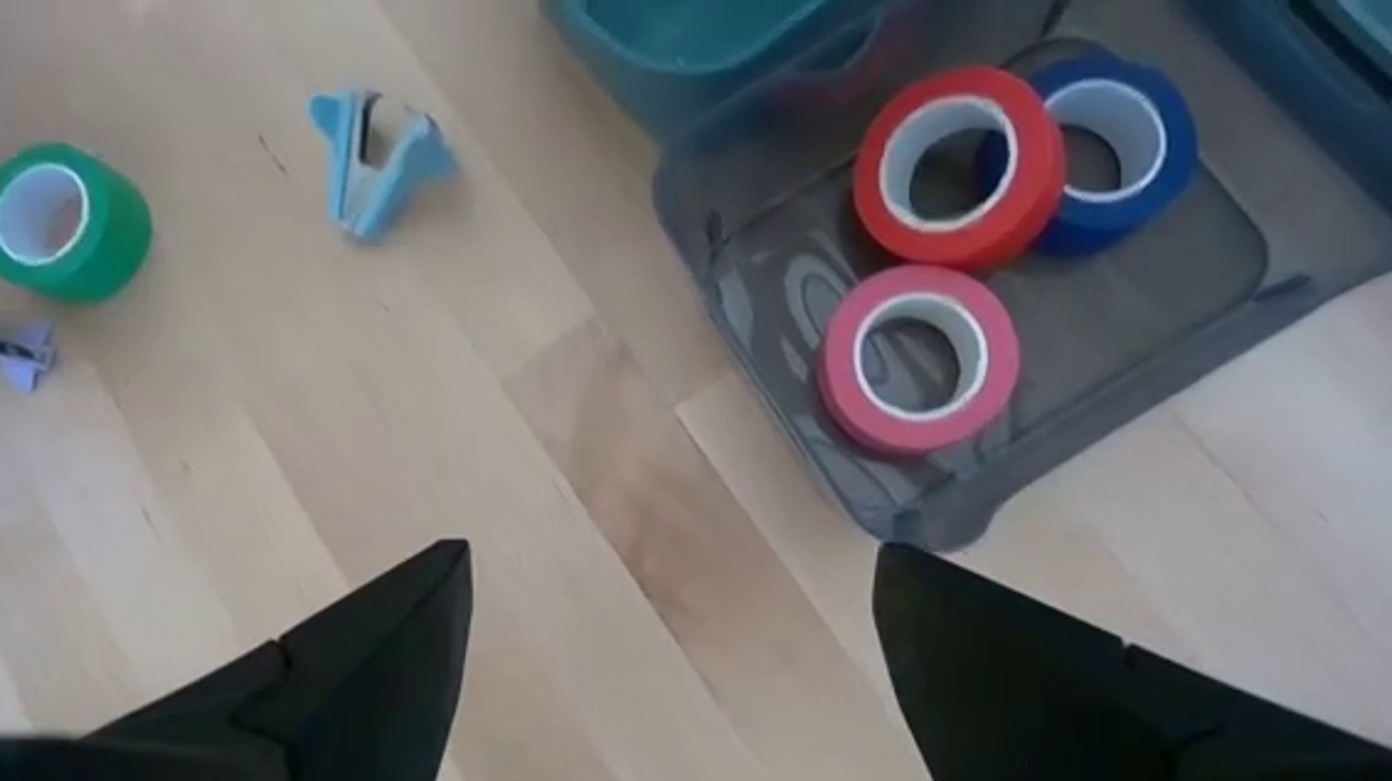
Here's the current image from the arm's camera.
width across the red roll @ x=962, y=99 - 6.5 centimetres
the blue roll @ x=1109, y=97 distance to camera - 26.7 centimetres
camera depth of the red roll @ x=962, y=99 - 25.8 centimetres
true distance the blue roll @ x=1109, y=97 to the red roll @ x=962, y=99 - 5.6 centimetres
